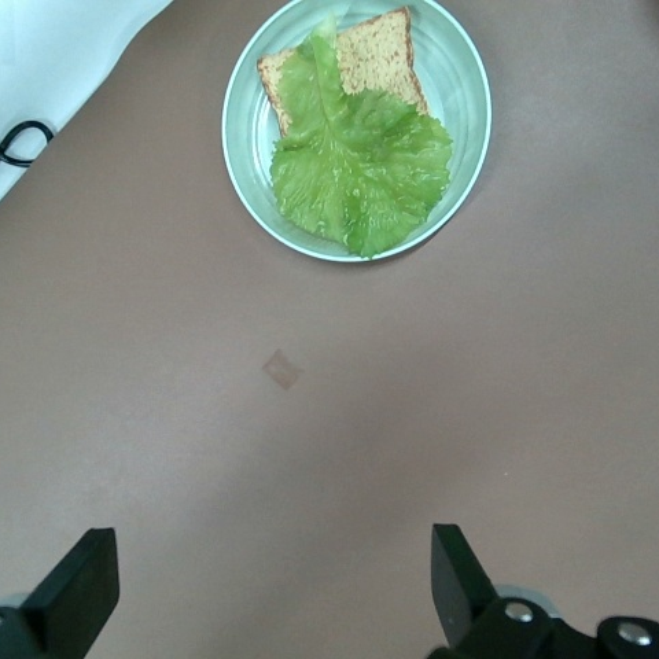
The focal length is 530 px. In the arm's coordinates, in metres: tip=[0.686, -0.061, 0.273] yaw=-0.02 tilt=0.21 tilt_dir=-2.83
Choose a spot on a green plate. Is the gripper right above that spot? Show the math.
Green plate: pixel (466, 83)
Spot straight below the gripper: (367, 358)
Gap right in the picture ≈ 0.073 m
Gap up in the picture ≈ 0.205 m
Picture right, in the arm's axes = (cos(yaw), sin(yaw)) = (cos(-0.02), sin(-0.02)) = (1.000, -0.020)
Picture up, in the arm's axes = (-sin(yaw), cos(yaw)) = (0.020, 1.000)
Move = gap right × picture right + gap up × picture up = 0.073 × (1.000, -0.020) + 0.205 × (0.020, 1.000) = (0.077, 0.204) m
Target = tip + move = (0.686, -0.061) + (0.077, 0.204) = (0.763, 0.143) m
Distance to move = √(0.077² + 0.204²) = 0.218 m
Lined up (within 0.02 m)? 0.218 ≥ 0.02, so no
